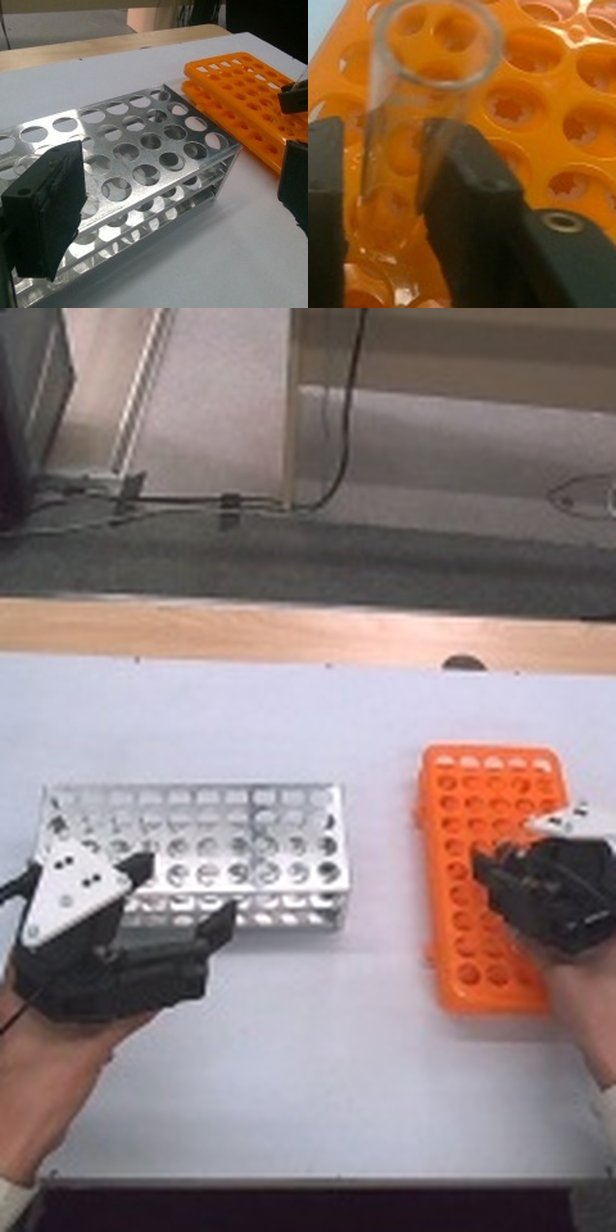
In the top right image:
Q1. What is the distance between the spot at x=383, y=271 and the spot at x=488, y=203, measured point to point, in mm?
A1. ~38 mm

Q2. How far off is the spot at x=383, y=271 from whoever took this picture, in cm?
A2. Its depth is about 10.1 cm.

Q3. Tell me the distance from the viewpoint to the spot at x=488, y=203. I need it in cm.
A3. Maybe 7.6 cm.

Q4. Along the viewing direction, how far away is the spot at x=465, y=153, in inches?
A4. Close to 3.4 in.

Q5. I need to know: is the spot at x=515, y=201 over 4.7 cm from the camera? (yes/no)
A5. Yes

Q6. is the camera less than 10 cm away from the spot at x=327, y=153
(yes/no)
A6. Yes

